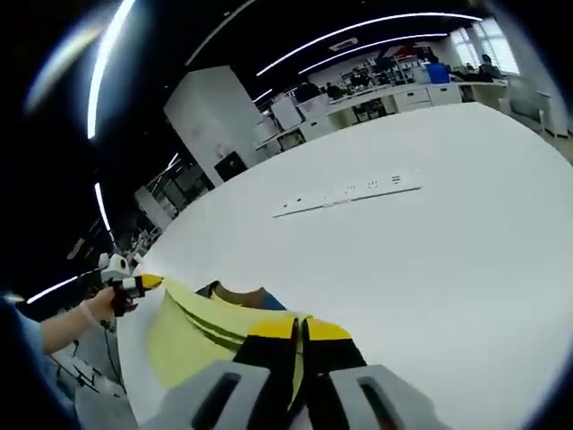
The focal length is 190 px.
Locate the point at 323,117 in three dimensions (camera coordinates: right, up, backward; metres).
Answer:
(0.295, 1.217, -1.791)

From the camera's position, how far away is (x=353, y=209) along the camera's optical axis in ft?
0.927

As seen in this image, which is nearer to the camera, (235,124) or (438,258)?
(438,258)

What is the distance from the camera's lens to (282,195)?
470 millimetres

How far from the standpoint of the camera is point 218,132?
7.410ft

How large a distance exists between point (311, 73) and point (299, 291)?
21.360ft

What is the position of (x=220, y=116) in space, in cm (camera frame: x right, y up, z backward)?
(-107.7, 160.8, -217.3)

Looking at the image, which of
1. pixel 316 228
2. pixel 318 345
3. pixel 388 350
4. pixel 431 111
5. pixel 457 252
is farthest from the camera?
pixel 431 111

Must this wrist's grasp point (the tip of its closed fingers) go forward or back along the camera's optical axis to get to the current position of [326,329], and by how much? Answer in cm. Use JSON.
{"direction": "back", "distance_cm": 3.9}

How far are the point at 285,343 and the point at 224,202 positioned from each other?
0.794m

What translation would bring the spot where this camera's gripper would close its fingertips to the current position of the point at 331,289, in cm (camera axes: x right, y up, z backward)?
(2.6, -1.0, -6.6)

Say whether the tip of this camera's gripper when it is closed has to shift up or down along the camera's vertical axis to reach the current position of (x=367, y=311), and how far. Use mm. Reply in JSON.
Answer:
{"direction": "down", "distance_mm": 20}

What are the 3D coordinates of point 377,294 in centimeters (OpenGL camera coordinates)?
(7.7, -6.2, -16.1)

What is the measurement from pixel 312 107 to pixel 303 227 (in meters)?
2.001

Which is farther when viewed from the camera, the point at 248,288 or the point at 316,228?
the point at 316,228

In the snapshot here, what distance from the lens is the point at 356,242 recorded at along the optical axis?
228 mm

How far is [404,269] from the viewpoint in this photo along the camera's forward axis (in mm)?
164

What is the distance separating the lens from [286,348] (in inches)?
2.81

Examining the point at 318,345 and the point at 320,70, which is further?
the point at 320,70

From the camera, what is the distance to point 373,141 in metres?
0.469

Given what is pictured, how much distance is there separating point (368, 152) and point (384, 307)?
1.278ft

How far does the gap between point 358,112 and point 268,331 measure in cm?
468.3

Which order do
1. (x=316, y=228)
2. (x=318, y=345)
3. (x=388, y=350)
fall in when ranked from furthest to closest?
(x=316, y=228), (x=388, y=350), (x=318, y=345)

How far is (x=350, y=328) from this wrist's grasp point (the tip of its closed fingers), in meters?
0.055

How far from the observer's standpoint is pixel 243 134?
2453 millimetres

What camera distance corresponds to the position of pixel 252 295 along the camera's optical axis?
23.5cm

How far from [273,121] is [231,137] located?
25.27 inches
